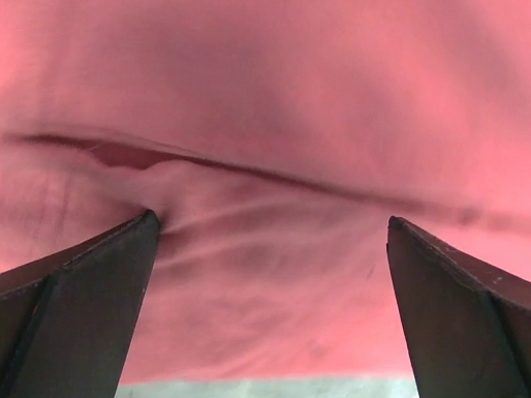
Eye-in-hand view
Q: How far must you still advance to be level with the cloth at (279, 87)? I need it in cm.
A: I'd say 2.6 centimeters.
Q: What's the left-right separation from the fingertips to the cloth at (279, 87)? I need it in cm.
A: Should be 0.3 centimeters right.
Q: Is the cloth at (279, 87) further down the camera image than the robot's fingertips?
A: No.
